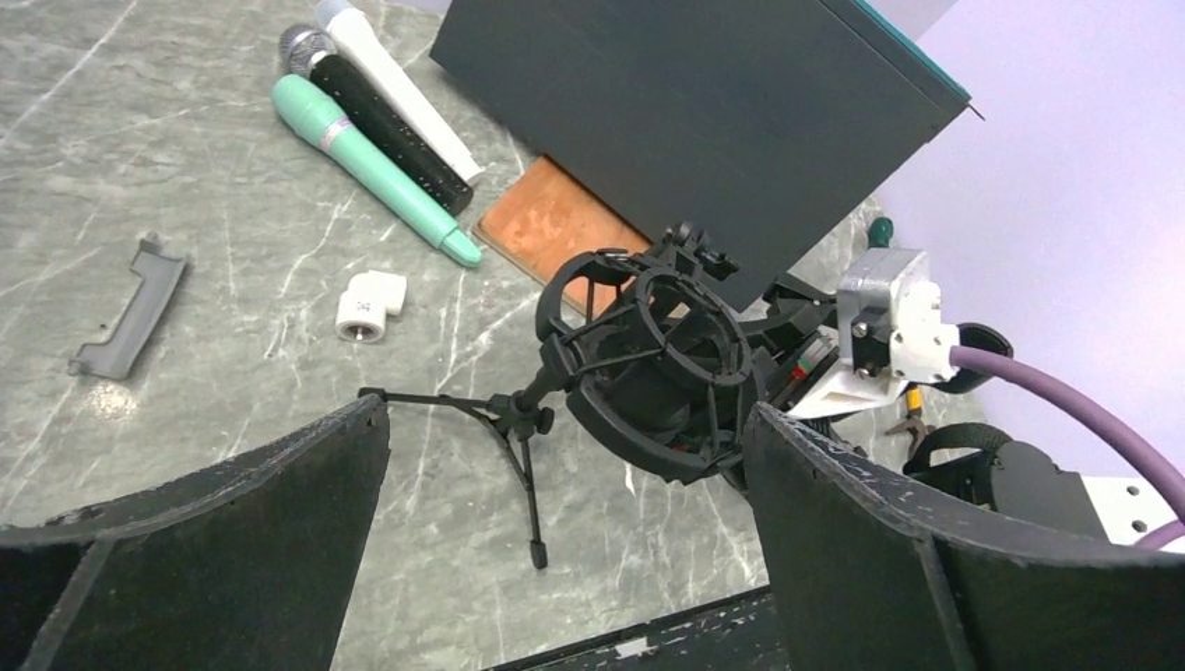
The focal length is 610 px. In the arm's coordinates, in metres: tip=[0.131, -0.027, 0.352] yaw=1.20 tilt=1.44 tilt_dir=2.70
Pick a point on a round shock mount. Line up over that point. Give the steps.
Round shock mount: at (650, 364)
Where the gripper would land: (357, 592)
Offset right in the image ~ 0.042 m
Offset up in the image ~ 0.037 m
Image right, in the arm's axes = (cos(yaw), sin(yaw)) = (cos(1.20), sin(1.20)) = (0.362, 0.932)
Image up, in the arm's axes = (-sin(yaw), cos(yaw)) = (-0.932, 0.362)
Move = offset right * image right + offset up * image up = 0.042 * (0.362, 0.932) + 0.037 * (-0.932, 0.362) = (-0.019, 0.053) m
New position = tip + move = (0.131, -0.027) + (-0.019, 0.053) = (0.112, 0.026) m
Distance to move = sqrt((-0.019)**2 + 0.053**2) = 0.056 m
Lined up before the move (within 0.02 m)? 0.056 >= 0.02, so no
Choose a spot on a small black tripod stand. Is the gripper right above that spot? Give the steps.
Small black tripod stand: at (523, 464)
Where the gripper would land: (357, 592)
Offset right in the image ~ 0.112 m
Offset up in the image ~ 0.109 m
Image right, in the arm's axes = (cos(yaw), sin(yaw)) = (cos(1.20), sin(1.20)) = (0.362, 0.932)
Image up, in the arm's axes = (-sin(yaw), cos(yaw)) = (-0.932, 0.362)
Move = offset right * image right + offset up * image up = 0.112 * (0.362, 0.932) + 0.109 * (-0.932, 0.362) = (-0.061, 0.144) m
New position = tip + move = (0.131, -0.027) + (-0.061, 0.144) = (0.070, 0.117) m
Distance to move = sqrt((-0.061)**2 + 0.144**2) = 0.156 m
Lined up (within 0.02 m)? 0.156 >= 0.02, so no
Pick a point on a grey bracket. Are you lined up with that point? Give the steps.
Grey bracket: at (132, 309)
Where the gripper would land: (357, 592)
Offset right in the image ~ -0.191 m
Offset up in the image ~ 0.175 m
Image right, in the arm's axes = (cos(yaw), sin(yaw)) = (cos(1.20), sin(1.20)) = (0.362, 0.932)
Image up, in the arm's axes = (-sin(yaw), cos(yaw)) = (-0.932, 0.362)
Move = offset right * image right + offset up * image up = -0.191 * (0.362, 0.932) + 0.175 * (-0.932, 0.362) = (-0.232, -0.115) m
New position = tip + move = (0.131, -0.027) + (-0.232, -0.115) = (-0.101, -0.142) m
Distance to move = sqrt((-0.232)**2 + (-0.115)**2) = 0.259 m
Lined up (within 0.02 m)? 0.259 >= 0.02, so no
